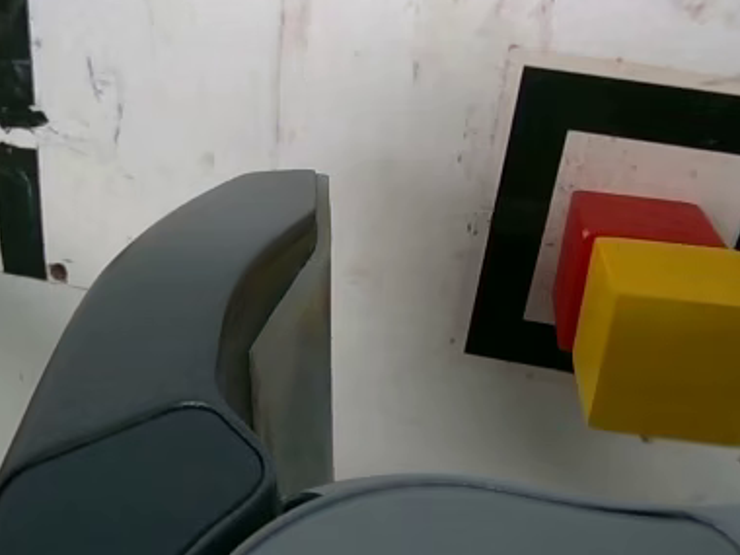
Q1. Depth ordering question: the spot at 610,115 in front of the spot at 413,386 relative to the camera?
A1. Yes

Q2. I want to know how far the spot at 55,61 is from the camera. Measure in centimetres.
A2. The camera depth at the spot at 55,61 is 26 centimeters.

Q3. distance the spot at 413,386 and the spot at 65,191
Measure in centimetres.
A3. A string stretched from the spot at 413,386 to the spot at 65,191 would measure 15 centimeters.

